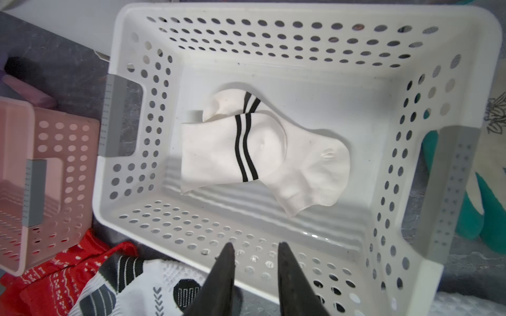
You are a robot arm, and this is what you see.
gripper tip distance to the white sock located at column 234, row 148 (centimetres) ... 13.4
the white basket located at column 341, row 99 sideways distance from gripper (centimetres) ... 9.2 to the right
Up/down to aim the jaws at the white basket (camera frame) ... up
